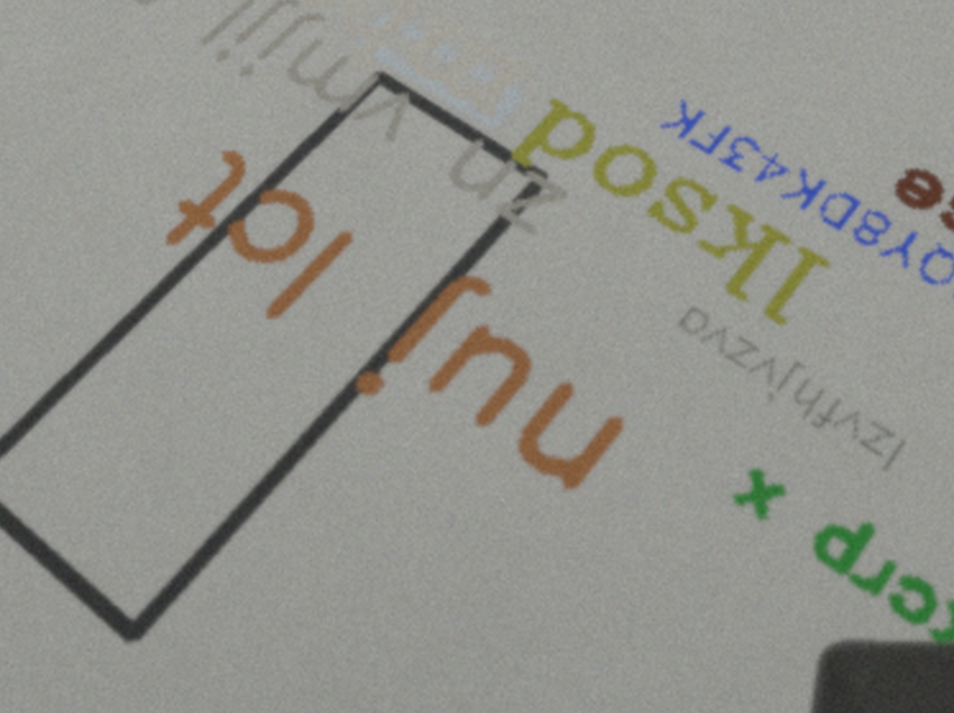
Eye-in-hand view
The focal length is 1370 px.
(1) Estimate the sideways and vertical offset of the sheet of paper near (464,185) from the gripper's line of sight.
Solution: Right by 0.8 inches, then up by 0.4 inches
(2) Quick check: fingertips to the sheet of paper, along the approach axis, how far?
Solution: ~2.4 inches
